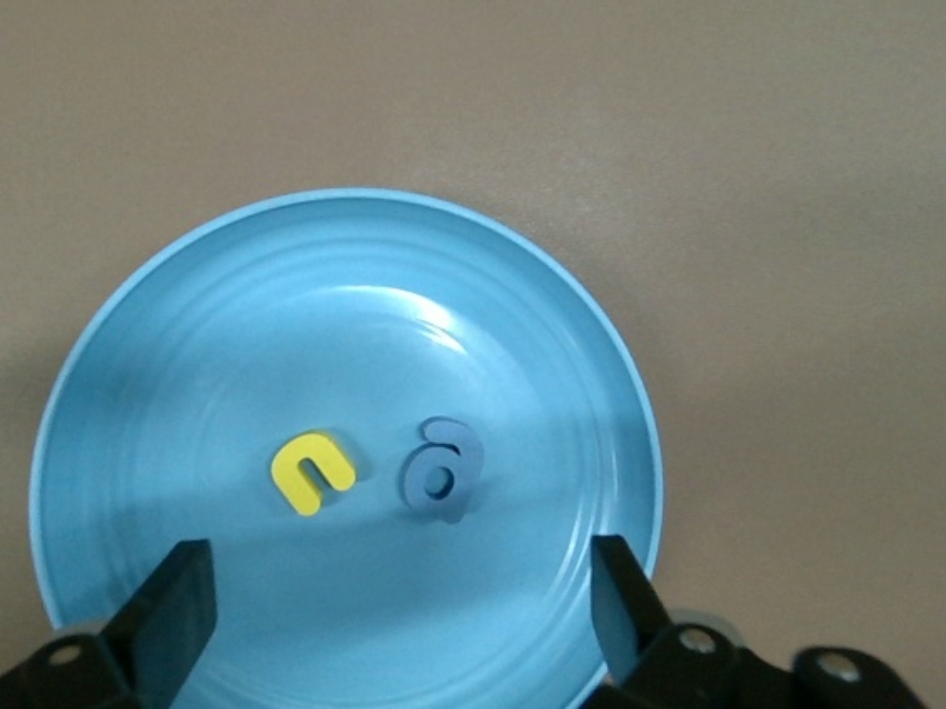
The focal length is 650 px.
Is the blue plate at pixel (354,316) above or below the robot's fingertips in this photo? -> Above.
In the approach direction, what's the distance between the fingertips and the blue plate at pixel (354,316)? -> Around 6.3 centimeters.
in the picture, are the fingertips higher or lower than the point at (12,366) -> Lower.
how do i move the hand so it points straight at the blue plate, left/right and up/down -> Left by 2.0 centimeters, then up by 5.1 centimeters.
